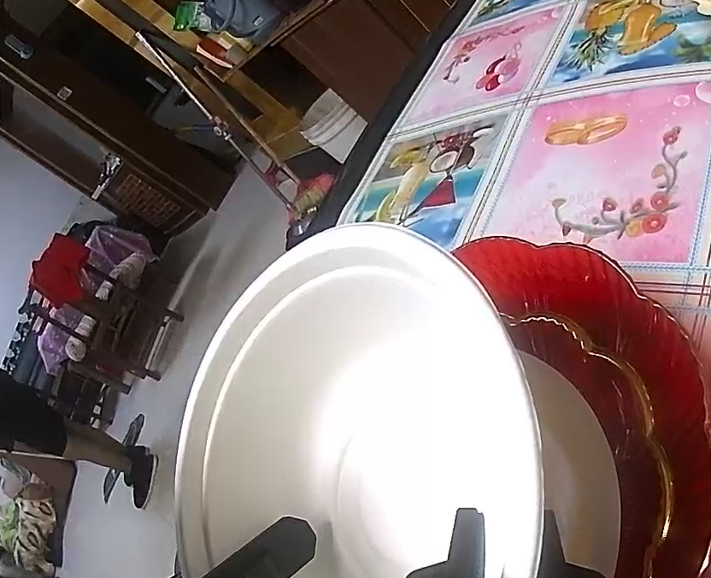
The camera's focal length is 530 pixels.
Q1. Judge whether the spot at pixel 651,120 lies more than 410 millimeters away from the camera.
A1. No.

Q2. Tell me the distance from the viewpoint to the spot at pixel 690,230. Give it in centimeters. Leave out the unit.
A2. 19.4

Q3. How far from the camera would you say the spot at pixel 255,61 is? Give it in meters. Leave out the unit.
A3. 2.009

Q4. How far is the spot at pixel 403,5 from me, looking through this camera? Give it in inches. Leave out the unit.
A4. 54.8

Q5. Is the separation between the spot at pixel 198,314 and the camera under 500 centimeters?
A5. Yes.

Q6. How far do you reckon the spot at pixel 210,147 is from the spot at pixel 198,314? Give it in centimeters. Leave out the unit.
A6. 157.6

